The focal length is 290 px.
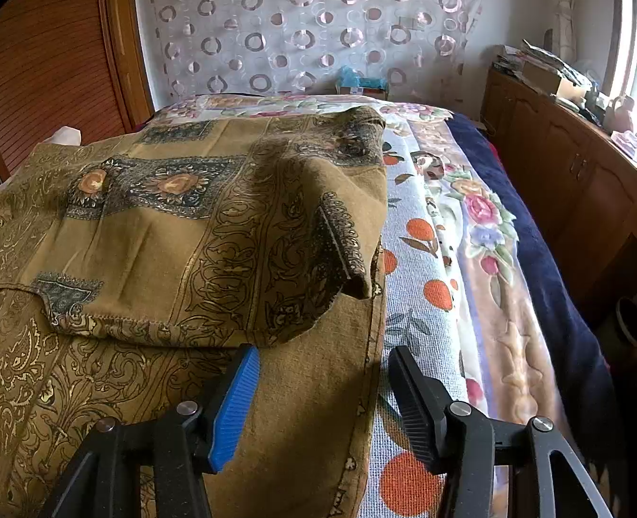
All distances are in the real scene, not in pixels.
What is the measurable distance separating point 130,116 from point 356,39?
1434 mm

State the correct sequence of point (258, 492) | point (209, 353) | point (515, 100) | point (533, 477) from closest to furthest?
point (533, 477) < point (258, 492) < point (209, 353) < point (515, 100)

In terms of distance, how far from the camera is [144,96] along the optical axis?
1.23m

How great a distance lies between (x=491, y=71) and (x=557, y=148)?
2.796 ft

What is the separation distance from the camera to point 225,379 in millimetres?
85

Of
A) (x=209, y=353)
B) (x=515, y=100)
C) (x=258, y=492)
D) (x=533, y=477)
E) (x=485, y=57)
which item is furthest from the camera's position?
(x=485, y=57)

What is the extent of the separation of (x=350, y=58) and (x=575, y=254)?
1.74 m

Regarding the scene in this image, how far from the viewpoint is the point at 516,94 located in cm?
117.5

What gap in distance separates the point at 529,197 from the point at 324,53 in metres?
1.53

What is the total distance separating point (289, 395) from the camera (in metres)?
0.11

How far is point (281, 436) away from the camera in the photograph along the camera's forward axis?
0.10 metres

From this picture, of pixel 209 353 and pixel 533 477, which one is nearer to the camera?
pixel 533 477

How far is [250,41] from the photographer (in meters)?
1.57

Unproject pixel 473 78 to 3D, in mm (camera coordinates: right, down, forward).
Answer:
(1062, -1285, 1587)

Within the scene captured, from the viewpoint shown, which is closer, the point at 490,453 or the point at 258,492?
the point at 490,453

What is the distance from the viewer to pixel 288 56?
5.450ft

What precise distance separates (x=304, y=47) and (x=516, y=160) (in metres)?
1.48

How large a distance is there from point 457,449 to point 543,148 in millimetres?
1549

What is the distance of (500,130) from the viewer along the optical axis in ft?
4.66

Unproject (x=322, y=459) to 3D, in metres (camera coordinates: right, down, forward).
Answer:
(0.001, 0.072, 0.090)

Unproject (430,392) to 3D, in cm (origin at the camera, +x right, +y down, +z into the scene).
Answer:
(3.4, 4.0, 7.9)

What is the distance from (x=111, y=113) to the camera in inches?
38.58
